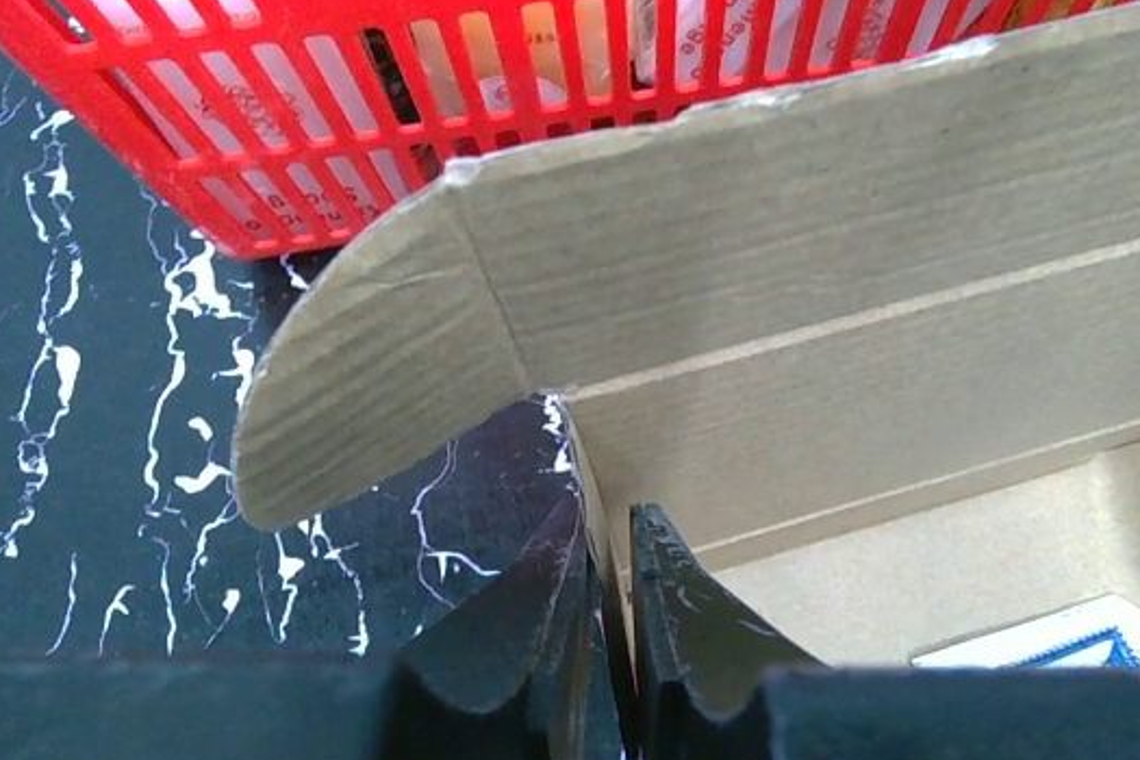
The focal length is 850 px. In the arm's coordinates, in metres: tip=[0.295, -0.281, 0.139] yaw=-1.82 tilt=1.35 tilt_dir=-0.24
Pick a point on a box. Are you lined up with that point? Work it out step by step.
Box: at (895, 324)
Where the gripper would land if lowered vertically: (626, 666)
Gap right in the image: about 0.045 m
Gap up in the image: about 0.022 m
Image right, in the arm's axes = (cos(yaw), sin(yaw)) = (cos(-1.82), sin(-1.82)) = (-0.247, -0.969)
Image up, in the arm's axes = (-sin(yaw), cos(yaw)) = (0.969, -0.247)
Move = gap right * image right + gap up * image up = 0.045 * (-0.247, -0.969) + 0.022 * (0.969, -0.247) = (0.010, -0.049) m
Goal = tip + move = (0.295, -0.281) + (0.010, -0.049) = (0.305, -0.330) m
Distance to move = sqrt(0.010^2 + (-0.049)^2) = 0.050 m
Lined up (within 0.02 m)? 0.050 >= 0.02, so no
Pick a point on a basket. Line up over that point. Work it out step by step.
Basket: at (287, 48)
Where the gripper would land if lowered vertically: (626, 666)
Gap right in the image: about -0.094 m
Gap up in the image: about 0.146 m
Image right, in the arm's axes = (cos(yaw), sin(yaw)) = (cos(-1.82), sin(-1.82)) = (-0.247, -0.969)
Image up, in the arm's axes = (-sin(yaw), cos(yaw)) = (0.969, -0.247)
Move = gap right * image right + gap up * image up = -0.094 * (-0.247, -0.969) + 0.146 * (0.969, -0.247) = (0.165, 0.055) m
Goal = tip + move = (0.295, -0.281) + (0.165, 0.055) = (0.460, -0.226) m
Distance to move = sqrt(0.165^2 + 0.055^2) = 0.174 m
Lined up already (within 0.02 m)? 0.174 >= 0.02, so no
